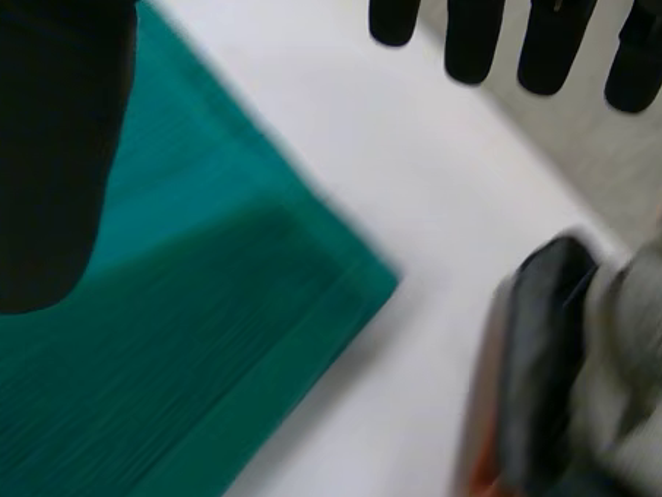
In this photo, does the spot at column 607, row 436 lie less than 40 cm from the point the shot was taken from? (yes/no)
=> yes
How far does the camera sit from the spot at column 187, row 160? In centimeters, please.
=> about 26.3 cm
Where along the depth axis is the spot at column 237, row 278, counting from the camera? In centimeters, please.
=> about 24.0 cm
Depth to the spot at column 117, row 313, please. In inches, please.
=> about 7.9 in
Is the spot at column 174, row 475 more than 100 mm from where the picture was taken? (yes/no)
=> yes
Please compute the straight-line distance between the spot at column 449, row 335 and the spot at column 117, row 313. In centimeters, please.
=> about 17.7 cm
